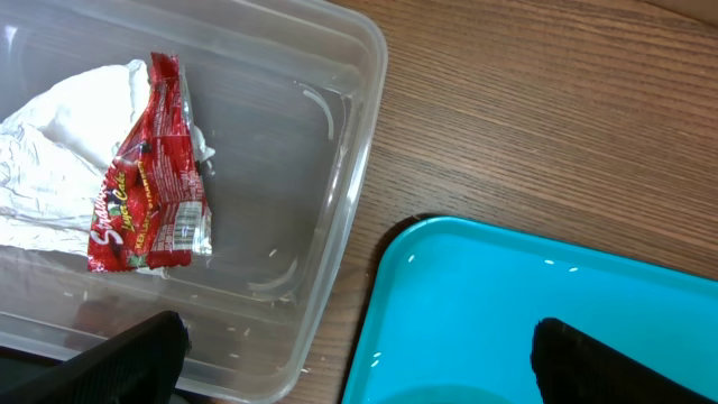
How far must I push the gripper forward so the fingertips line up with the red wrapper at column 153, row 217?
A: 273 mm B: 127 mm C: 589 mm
B
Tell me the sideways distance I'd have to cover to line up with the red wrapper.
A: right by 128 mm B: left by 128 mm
B
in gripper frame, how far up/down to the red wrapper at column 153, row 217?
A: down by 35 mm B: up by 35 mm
A
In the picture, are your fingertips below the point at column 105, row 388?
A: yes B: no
B
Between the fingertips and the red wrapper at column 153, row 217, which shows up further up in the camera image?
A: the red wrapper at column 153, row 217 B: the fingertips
A
